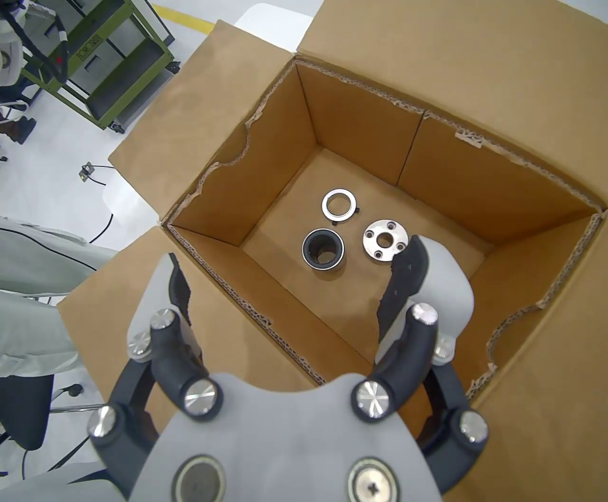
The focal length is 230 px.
The green cart at (95, 61) or the disc at (385, 241), which one's closer? Answer: Of the disc at (385, 241) and the green cart at (95, 61), nearest the camera position is the disc.
Depth of the box at (361, 118) from the viewer? Answer: The box at (361, 118) has a depth from the camera of 247 mm.
Range to the cylinder at (323, 248)? Answer: From the look of it, the cylinder at (323, 248) is 318 mm from the camera.
Depth check: is the spot at (503, 257) in front of the spot at (443, 325) from the camera's point of view? Answer: no
From the camera, how far is the spot at (160, 78)? Answer: From where the picture was taken, the spot at (160, 78) is about 1401 mm away.
Need depth of the spot at (296, 305) from the camera. Answer: The camera is separated from the spot at (296, 305) by 299 mm.
Tell me if the spot at (63, 169) is farther away than the spot at (87, 250). Answer: yes
